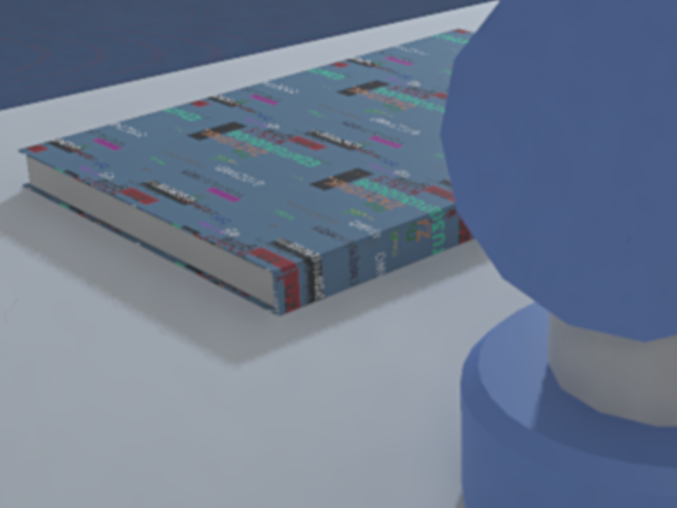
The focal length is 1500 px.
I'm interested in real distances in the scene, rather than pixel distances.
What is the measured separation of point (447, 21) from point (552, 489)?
46.1 cm

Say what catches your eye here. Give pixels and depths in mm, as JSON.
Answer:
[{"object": "book", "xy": [278, 176], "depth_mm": 503}]

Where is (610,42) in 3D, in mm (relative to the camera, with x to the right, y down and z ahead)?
(49, -38, 265)

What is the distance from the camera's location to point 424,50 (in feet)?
2.080

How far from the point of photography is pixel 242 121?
557mm

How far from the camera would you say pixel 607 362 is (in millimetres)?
305

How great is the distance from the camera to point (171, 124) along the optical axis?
0.557 meters

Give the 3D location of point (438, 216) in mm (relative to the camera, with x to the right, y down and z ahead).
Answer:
(31, -12, 469)

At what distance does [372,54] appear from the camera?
63.2 cm

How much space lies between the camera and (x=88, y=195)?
1.678ft

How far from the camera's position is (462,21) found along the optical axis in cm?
73.0

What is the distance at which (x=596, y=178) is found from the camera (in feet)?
0.908
